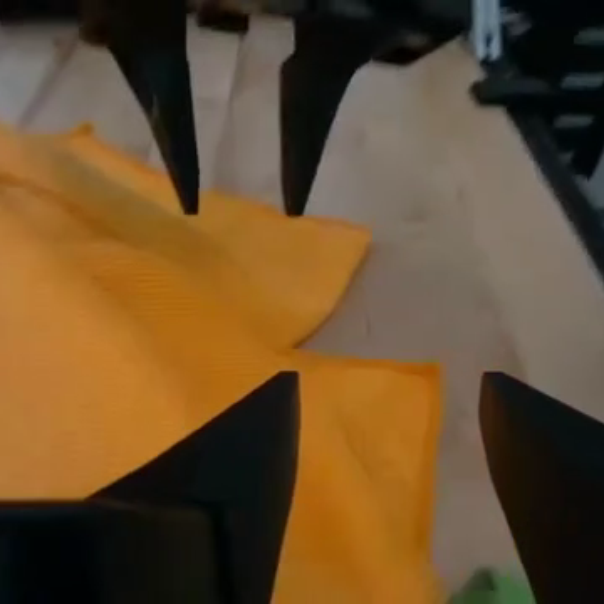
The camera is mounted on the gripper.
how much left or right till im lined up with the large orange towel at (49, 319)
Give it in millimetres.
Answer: 116 mm to the left to line up with the large orange towel at (49, 319).
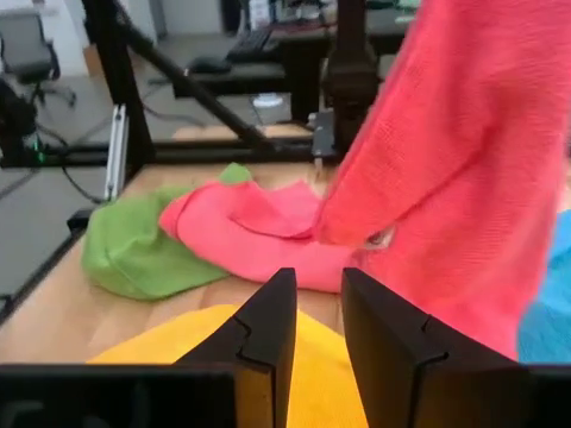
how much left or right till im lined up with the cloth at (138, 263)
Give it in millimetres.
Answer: 174 mm to the left to line up with the cloth at (138, 263).
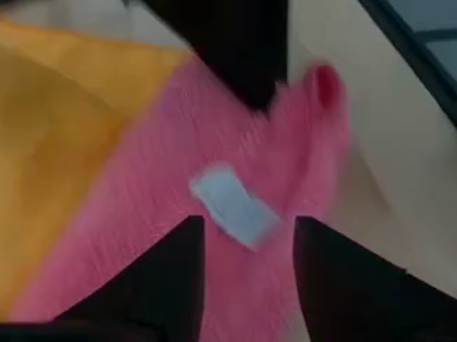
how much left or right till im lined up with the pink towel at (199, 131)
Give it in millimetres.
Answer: 18 mm to the left to line up with the pink towel at (199, 131).
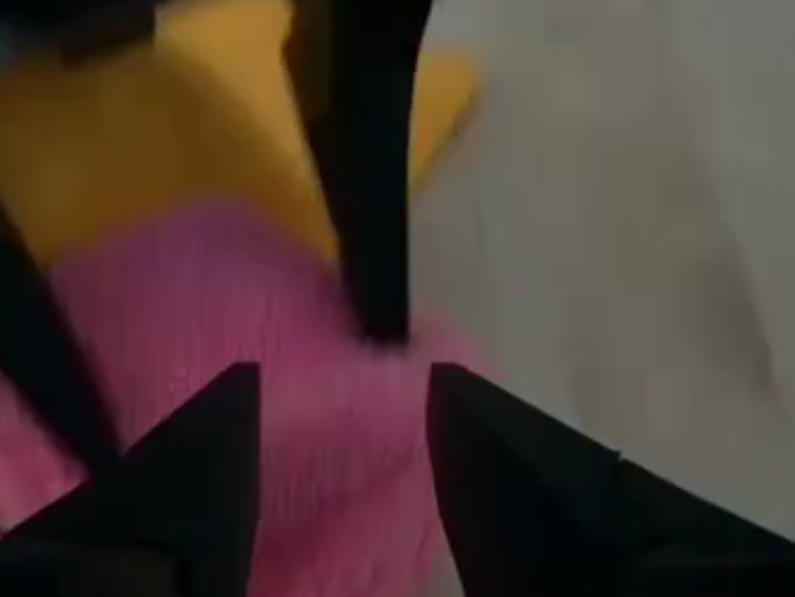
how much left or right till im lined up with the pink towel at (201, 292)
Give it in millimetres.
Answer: 29 mm to the left to line up with the pink towel at (201, 292).
